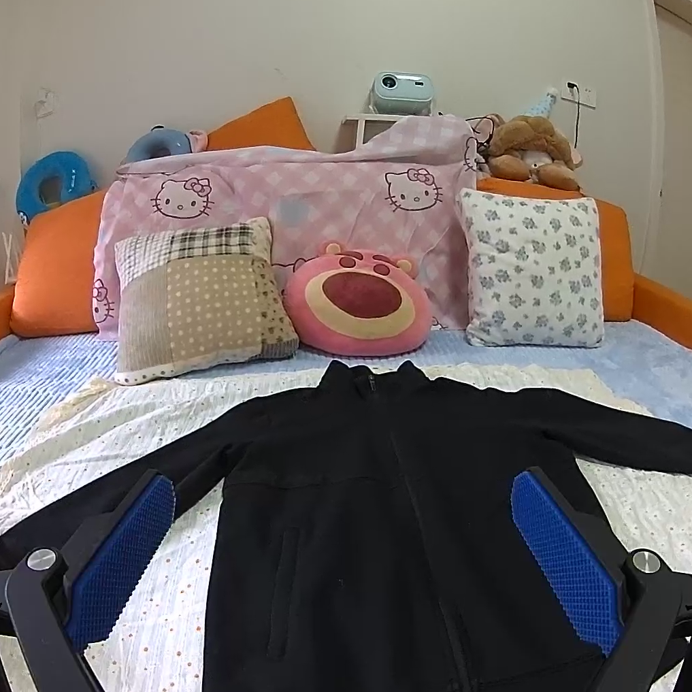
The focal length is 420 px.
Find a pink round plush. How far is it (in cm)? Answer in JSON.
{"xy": [351, 302], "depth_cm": 89.0}
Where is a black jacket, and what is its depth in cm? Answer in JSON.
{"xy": [385, 618], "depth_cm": 33.6}
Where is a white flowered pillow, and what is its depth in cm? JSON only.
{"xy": [536, 256], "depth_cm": 90.9}
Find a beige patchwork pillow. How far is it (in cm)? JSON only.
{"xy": [199, 302], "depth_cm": 82.7}
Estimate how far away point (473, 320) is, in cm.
100.1
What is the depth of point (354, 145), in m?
1.139
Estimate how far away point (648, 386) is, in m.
0.746
